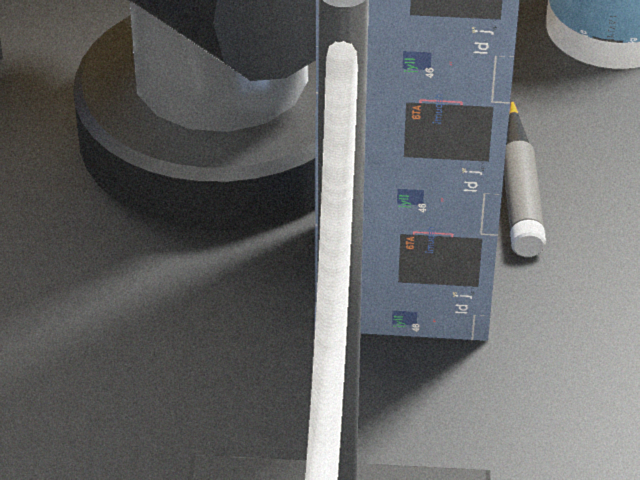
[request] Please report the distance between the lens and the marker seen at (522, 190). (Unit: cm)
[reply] ~83.0 cm
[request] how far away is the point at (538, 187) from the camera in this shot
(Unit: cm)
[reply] ~83.8 cm
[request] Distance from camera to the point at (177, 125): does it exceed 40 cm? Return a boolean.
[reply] true
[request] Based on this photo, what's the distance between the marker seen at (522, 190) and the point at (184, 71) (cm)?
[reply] ~15.0 cm
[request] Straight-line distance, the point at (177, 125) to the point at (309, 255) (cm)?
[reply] ~7.8 cm
